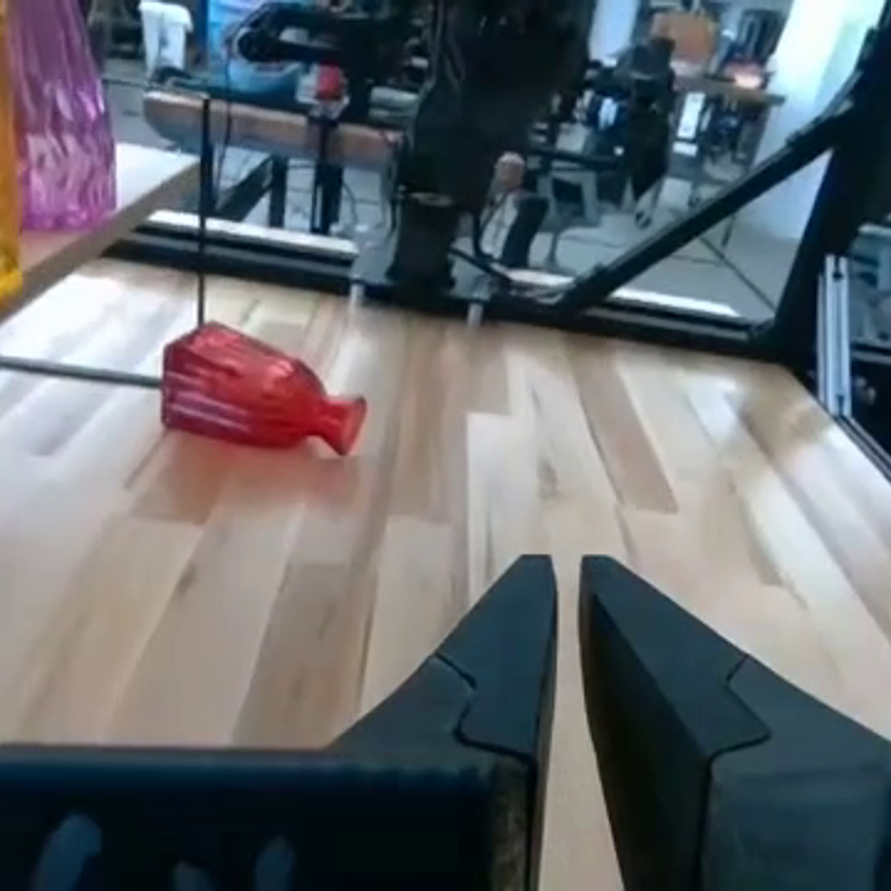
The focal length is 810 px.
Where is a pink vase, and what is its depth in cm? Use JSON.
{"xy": [60, 97], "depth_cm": 28.8}
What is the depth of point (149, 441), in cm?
45.3
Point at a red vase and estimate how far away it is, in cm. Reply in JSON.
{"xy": [246, 397], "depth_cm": 45.7}
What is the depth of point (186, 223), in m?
0.77
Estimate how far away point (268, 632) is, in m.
0.34
